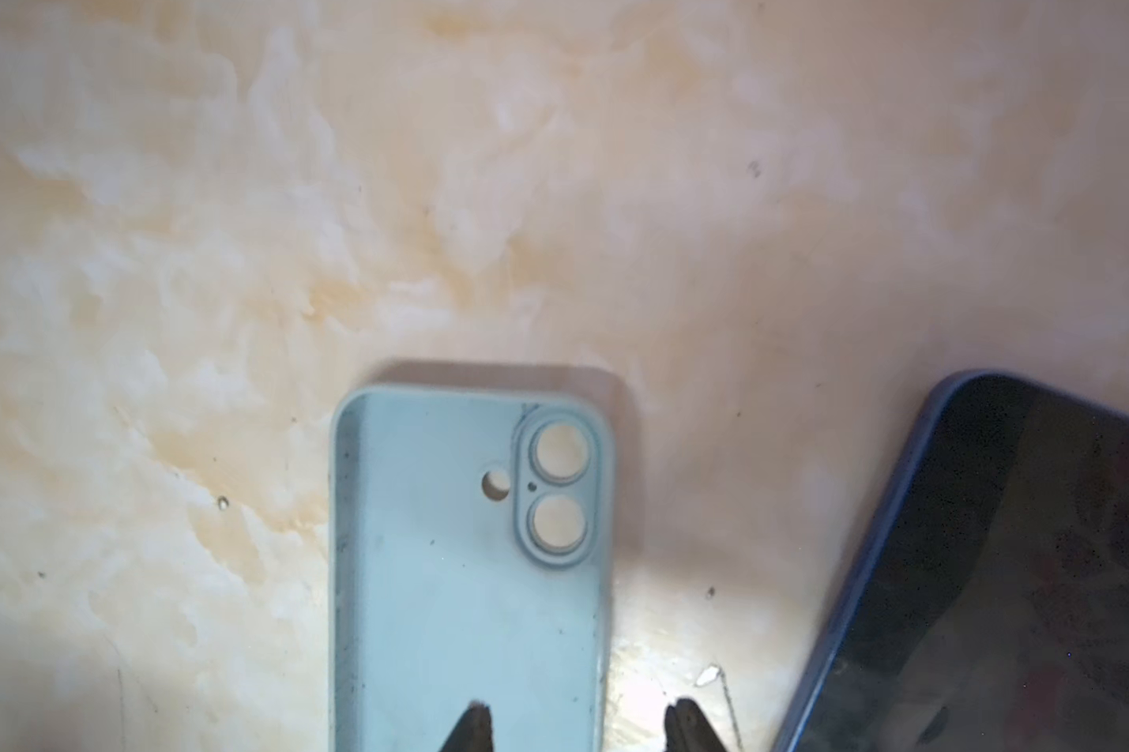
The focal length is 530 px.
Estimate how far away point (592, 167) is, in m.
0.133
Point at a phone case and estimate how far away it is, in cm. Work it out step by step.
Location: (470, 614)
Endpoints: (332, 651), (606, 660)
Apparent size = √((606 - 332)² + (660 - 651)²) = 274 px
True size ≈ 7.7 cm
Distance = focal length × true size / apparent size = 530 × 7.7 / 274 = 14.9 cm
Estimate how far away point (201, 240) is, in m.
0.147
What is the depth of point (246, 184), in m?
0.144
